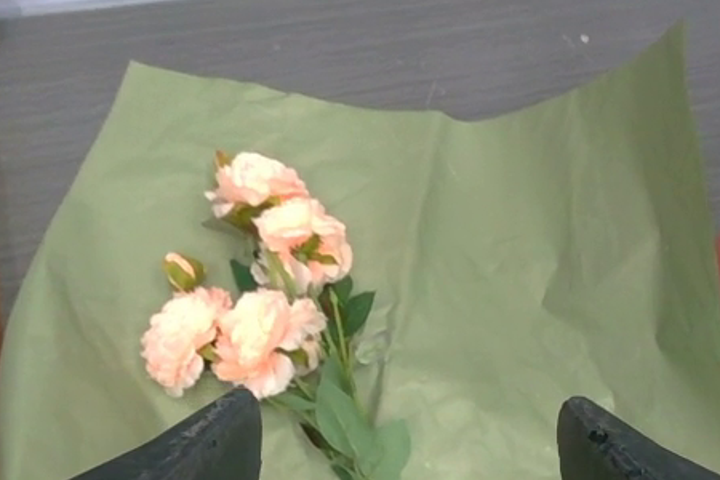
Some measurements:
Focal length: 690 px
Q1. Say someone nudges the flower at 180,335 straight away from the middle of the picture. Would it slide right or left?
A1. left

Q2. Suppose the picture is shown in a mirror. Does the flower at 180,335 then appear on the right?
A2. yes

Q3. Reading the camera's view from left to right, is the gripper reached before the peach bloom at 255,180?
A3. no

